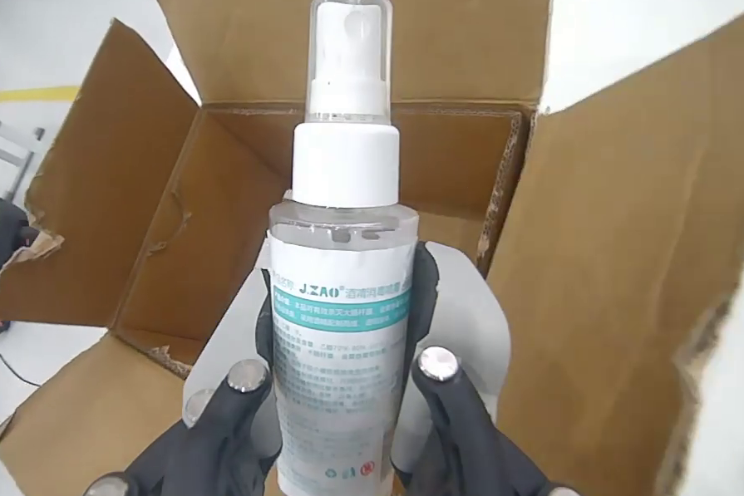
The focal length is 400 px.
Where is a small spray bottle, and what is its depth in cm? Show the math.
Location: (341, 240)
Edge pixels: (271, 252), (413, 252)
Size in the image = 413 - 271 = 142 px
Physical size ~ 3.6 cm
Distance = focal length * physical size / size in the image = 400 * 3.6 / 142 = 10.1 cm
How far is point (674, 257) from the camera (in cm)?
12.4
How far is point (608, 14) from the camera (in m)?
0.379
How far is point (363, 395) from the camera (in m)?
0.106
